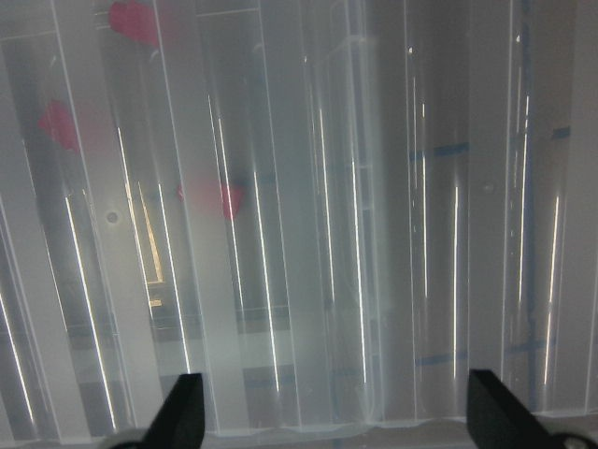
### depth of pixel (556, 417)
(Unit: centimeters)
It's about 32.8 centimeters away.

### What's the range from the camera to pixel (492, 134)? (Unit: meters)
Maybe 0.277 meters.

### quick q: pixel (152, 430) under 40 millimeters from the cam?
no

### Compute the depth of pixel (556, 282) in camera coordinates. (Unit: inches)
Depth: 11.9 inches.

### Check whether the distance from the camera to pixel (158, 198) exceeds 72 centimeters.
no

